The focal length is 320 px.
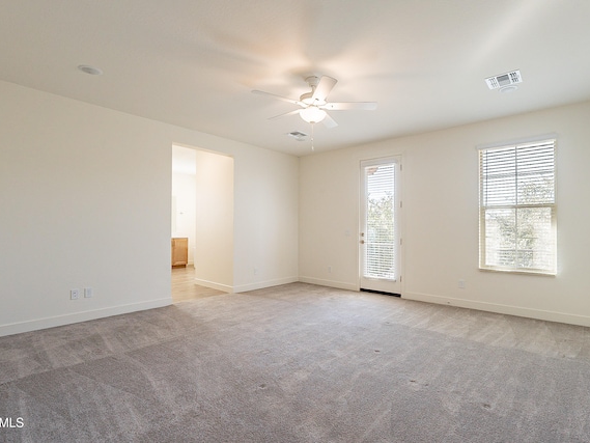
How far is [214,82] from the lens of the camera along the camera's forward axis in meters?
3.52

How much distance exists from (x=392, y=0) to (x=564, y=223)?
3846 mm

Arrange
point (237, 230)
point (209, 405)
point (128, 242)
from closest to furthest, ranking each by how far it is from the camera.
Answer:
1. point (209, 405)
2. point (128, 242)
3. point (237, 230)

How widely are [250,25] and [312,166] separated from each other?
4621 millimetres

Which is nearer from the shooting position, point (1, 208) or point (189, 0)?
point (189, 0)

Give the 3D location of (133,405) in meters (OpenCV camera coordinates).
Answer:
(-1.12, 1.27, 2.17)

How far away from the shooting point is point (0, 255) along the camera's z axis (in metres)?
3.43

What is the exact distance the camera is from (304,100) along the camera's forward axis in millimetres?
3481

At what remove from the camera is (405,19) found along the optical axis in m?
2.50

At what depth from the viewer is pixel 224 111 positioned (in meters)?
4.42

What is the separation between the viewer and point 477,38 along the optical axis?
2770 mm

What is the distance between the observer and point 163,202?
16.2 feet

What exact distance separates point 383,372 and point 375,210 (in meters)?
3.77

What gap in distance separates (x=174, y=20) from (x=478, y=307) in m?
5.33

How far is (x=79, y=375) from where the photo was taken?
2.59 m

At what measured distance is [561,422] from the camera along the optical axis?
2.14m

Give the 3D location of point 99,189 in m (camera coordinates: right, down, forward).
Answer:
(-2.66, -0.43, 4.22)

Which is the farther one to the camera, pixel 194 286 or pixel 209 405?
pixel 194 286

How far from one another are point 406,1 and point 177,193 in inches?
346

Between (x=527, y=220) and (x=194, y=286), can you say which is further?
(x=194, y=286)

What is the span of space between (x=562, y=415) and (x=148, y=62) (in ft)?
14.5

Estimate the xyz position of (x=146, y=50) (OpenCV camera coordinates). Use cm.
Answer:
(-137, -157, 288)

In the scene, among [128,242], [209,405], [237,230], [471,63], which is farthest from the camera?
[237,230]
